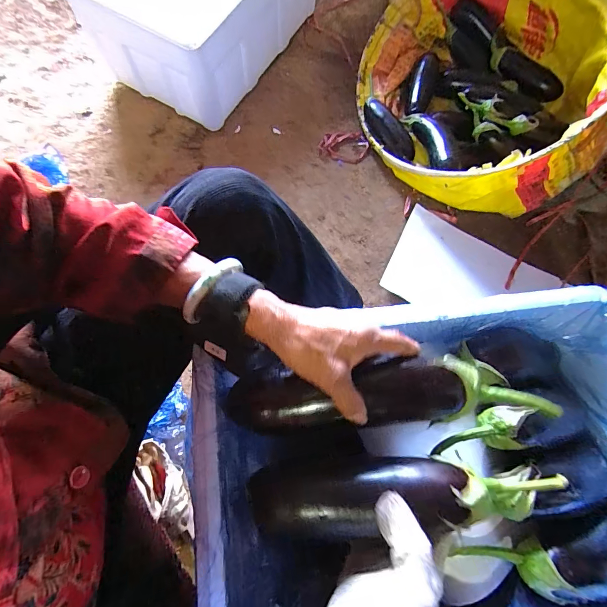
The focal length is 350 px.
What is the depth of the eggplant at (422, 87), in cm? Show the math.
Edge pixels: (431, 52), (415, 113)
Real span ≈ 17.3 cm
Span in pixels = √((431 − 415)² + (113 − 52)²) = 63 px
Distance from the camera = focal length × real span ÷ span in pixels = 350 × 17.3 ÷ 63 = 96.1 cm
